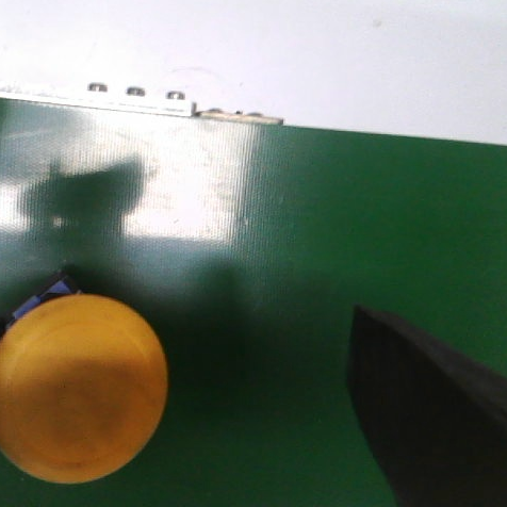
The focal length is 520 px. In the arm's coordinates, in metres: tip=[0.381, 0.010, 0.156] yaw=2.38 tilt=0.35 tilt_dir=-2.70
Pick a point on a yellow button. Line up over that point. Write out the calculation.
Yellow button: at (76, 385)
Where the gripper would land: (175, 379)
Gap right in the image ≈ -0.021 m
Gap up in the image ≈ 0.003 m
Image right, in the arm's axes = (cos(yaw), sin(yaw)) = (cos(2.38), sin(2.38)) = (-0.724, 0.690)
Image up, in the arm's axes = (-sin(yaw), cos(yaw)) = (-0.690, -0.724)
Move = gap right · image right + gap up · image up = -0.021 · (-0.724, 0.690) + 0.003 · (-0.690, -0.724) = (0.013, -0.017) m
Target = tip + move = (0.381, 0.010) + (0.013, -0.017) = (0.394, -0.007) m
Length of the move = √(0.013² + (-0.017)²) = 0.021 m
Lined up already (within 0.02 m)? 0.021 ≥ 0.02, so no
